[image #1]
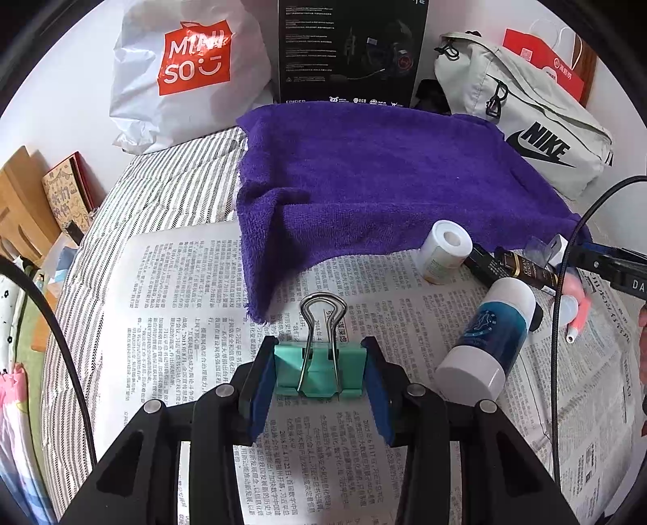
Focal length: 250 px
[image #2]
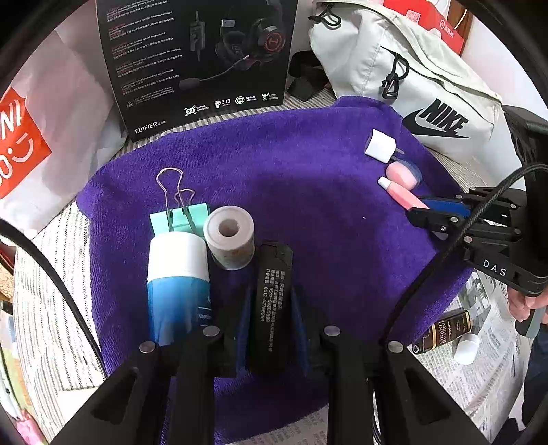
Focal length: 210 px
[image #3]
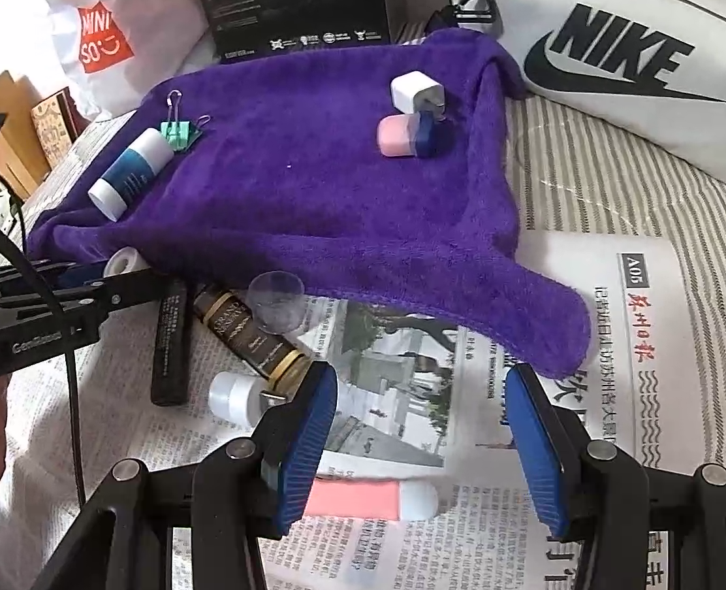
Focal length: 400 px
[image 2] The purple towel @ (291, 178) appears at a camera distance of 6.9 in.
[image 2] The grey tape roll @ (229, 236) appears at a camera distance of 4.8 in.
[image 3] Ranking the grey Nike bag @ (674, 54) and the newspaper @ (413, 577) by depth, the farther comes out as the grey Nike bag.
